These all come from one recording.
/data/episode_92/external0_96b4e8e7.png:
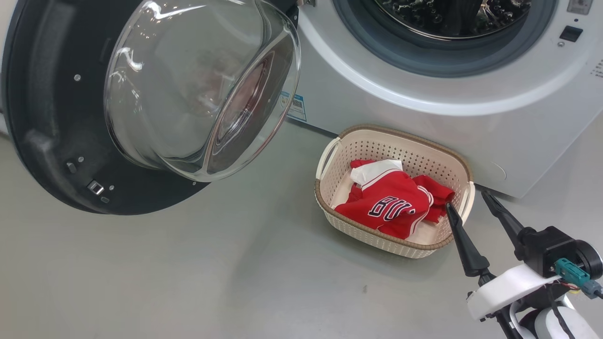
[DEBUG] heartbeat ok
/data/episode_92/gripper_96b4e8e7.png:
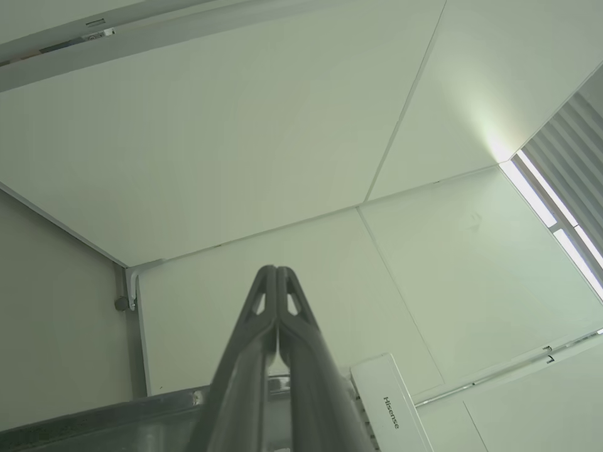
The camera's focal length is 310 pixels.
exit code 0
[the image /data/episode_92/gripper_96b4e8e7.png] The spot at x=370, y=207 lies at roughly 116.9 centimetres from the camera.
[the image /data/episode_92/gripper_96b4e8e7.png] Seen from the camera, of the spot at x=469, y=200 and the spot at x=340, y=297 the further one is the spot at x=469, y=200.
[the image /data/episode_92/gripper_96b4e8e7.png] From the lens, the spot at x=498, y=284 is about 105.5 centimetres away.
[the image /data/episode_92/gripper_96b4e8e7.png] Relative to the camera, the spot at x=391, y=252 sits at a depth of 109.1 centimetres.
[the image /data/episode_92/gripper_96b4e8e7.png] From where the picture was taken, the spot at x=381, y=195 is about 115.2 centimetres away.
